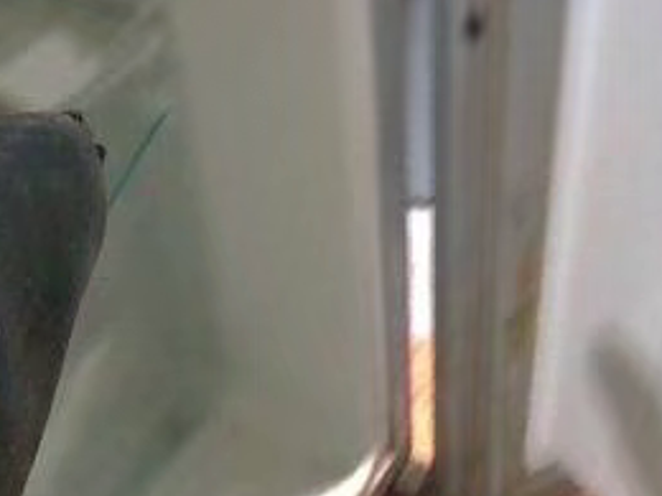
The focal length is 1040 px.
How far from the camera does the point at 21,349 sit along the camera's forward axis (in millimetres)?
82

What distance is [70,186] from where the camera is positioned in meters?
0.092

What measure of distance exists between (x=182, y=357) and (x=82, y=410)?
0.064m

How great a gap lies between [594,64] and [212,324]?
0.784 ft

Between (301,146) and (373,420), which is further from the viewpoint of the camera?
(373,420)

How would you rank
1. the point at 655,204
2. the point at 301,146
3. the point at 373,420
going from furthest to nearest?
the point at 373,420, the point at 301,146, the point at 655,204

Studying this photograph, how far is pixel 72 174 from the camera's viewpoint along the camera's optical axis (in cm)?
9.3

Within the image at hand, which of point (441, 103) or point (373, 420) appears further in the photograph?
point (373, 420)

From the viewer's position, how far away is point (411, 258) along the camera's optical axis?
1.289ft

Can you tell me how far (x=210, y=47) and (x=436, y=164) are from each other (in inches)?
3.45

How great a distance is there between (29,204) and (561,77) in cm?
24.8

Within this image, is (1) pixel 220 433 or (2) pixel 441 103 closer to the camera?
(2) pixel 441 103

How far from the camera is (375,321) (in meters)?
0.422

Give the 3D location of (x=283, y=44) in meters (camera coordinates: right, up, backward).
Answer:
(-0.016, 0.067, -0.336)

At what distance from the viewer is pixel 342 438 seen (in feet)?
1.594

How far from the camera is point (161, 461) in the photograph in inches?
19.48

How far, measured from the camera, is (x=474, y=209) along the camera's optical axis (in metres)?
0.362

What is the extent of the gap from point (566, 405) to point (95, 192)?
33.9 cm

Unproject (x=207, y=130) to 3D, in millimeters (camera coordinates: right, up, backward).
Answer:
(-46, 44, -384)

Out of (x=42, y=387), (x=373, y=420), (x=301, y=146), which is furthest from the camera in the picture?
(x=373, y=420)

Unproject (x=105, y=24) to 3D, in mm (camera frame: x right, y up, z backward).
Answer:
(-76, 76, -344)

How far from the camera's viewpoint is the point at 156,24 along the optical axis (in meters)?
0.355

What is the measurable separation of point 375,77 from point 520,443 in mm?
202
